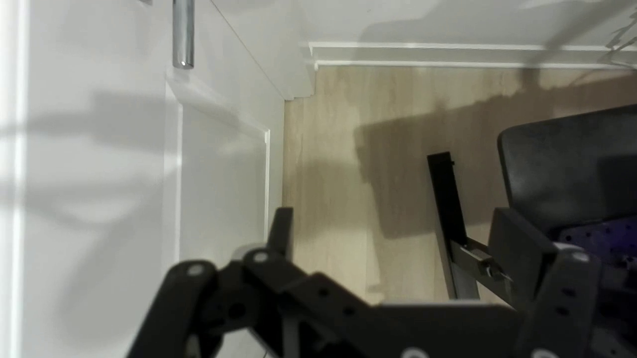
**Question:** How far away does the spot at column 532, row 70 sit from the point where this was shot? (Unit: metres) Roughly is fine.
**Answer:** 1.21 metres.

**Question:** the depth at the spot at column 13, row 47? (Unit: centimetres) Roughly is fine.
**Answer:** 23 centimetres.

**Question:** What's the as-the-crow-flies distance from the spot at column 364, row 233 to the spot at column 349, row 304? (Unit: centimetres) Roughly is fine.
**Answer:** 115 centimetres.

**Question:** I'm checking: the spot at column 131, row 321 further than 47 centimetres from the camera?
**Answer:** Nope.

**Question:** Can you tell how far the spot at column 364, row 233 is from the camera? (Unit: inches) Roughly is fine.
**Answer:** 48 inches.

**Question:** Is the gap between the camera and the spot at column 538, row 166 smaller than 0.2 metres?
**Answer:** Nope.

